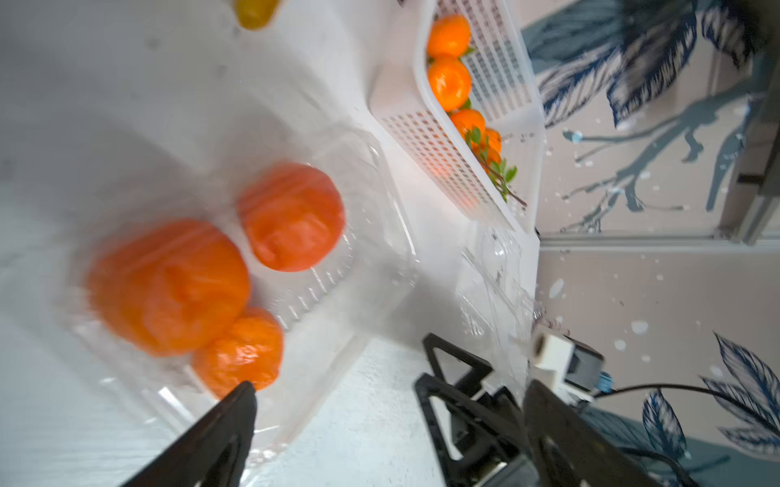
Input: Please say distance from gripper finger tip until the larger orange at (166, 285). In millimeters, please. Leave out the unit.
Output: 126
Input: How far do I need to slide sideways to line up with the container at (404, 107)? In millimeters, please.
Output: right: 17
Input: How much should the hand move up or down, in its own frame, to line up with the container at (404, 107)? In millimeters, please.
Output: up: 73
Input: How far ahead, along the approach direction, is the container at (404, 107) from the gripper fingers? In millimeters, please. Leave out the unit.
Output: 239
